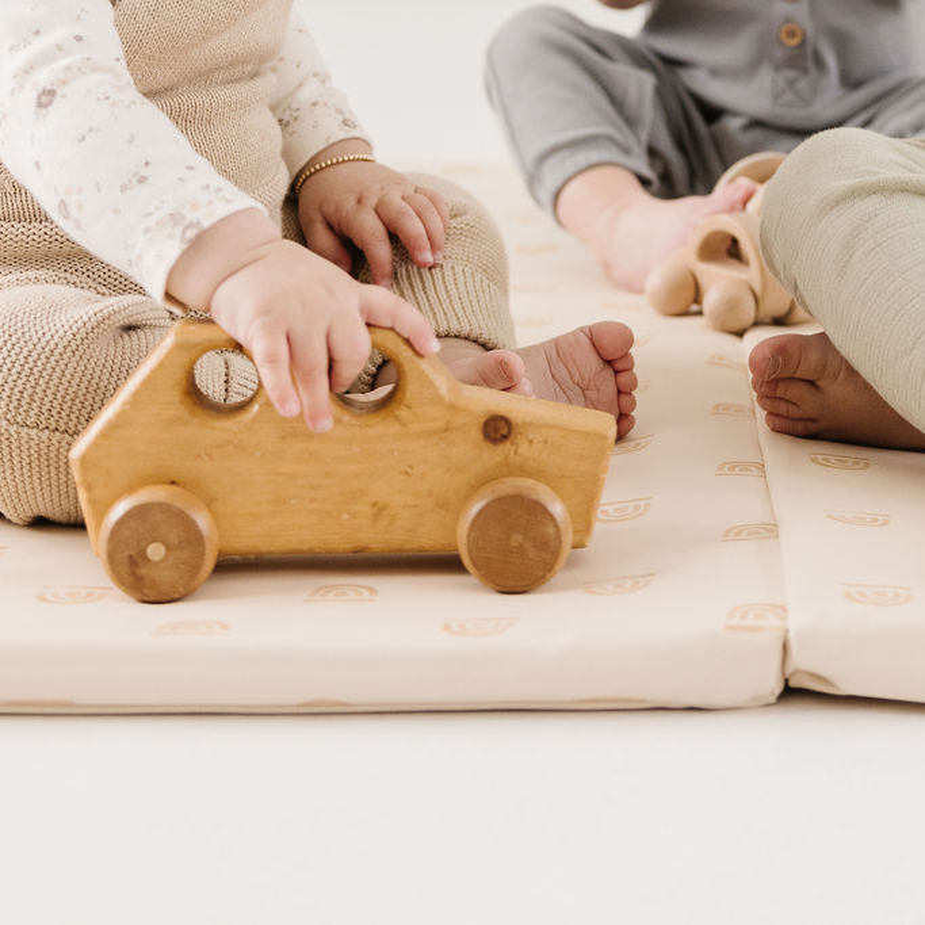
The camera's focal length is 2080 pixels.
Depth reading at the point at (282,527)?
about 87.2 cm
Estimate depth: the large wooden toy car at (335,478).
about 86.7 cm
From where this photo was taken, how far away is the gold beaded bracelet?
about 110.6 cm
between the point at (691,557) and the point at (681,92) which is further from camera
the point at (681,92)
